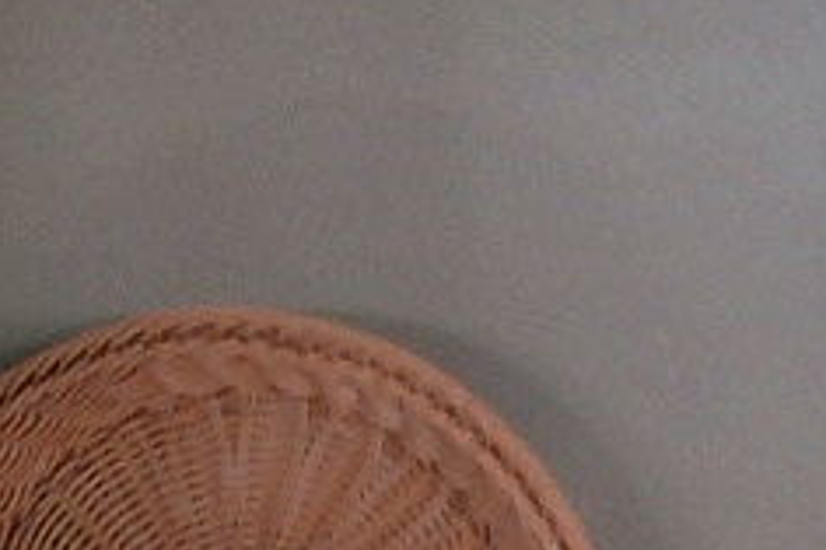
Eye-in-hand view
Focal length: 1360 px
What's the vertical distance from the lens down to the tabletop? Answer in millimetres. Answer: The camera is 537 mm above the tabletop.
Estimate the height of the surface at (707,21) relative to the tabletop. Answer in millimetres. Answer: Measured up from the tabletop, the surface at (707,21) is at 0 mm.
